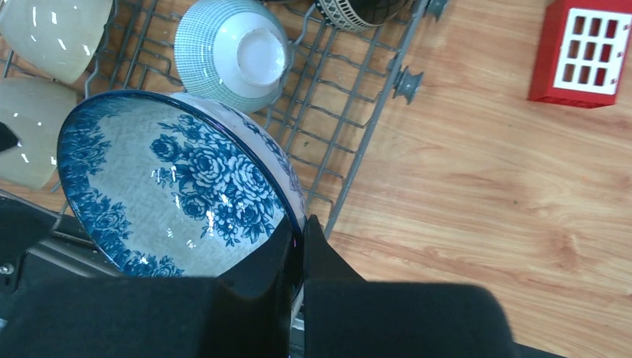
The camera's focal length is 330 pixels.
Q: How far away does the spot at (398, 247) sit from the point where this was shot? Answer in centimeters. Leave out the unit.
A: 36.8
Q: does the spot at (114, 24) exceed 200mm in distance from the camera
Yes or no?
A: Yes.
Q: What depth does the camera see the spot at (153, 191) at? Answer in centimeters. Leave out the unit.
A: 17.9
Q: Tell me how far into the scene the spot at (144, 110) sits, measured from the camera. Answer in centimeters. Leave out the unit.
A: 14.2
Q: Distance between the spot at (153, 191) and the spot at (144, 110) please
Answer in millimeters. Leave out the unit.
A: 54
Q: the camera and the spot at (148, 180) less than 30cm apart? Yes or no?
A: Yes.
